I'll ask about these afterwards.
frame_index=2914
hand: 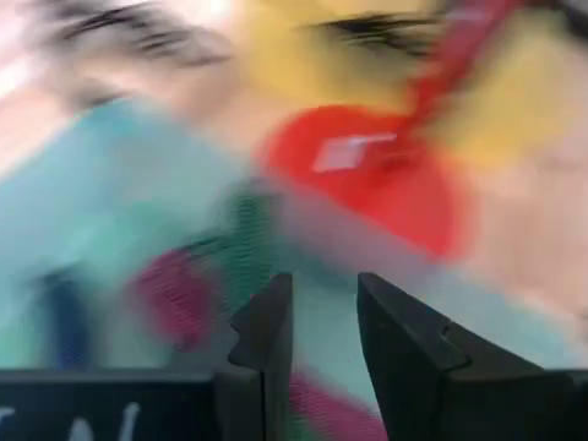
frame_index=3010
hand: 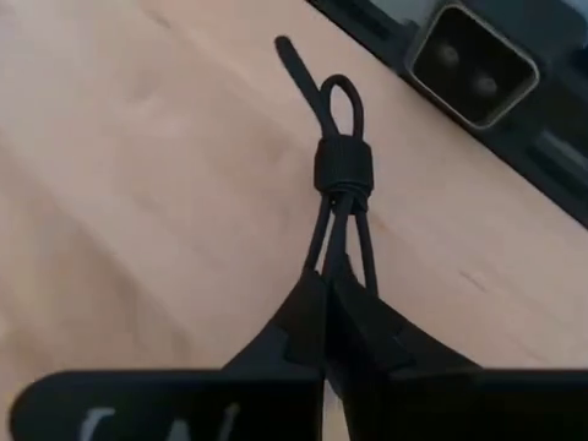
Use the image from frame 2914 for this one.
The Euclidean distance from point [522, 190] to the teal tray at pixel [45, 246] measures 354 mm.
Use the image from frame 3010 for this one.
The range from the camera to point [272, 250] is 167 mm.
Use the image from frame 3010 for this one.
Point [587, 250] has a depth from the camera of 164 mm.
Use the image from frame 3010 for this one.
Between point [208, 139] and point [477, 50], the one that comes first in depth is point [477, 50].
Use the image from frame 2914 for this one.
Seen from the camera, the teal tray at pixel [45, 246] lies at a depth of 217 mm.
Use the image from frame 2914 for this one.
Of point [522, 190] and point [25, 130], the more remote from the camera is point [522, 190].
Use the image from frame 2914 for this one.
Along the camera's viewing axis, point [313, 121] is 285 mm out.
